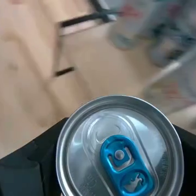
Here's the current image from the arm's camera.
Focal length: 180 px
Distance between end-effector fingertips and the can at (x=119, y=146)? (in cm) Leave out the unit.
3.5
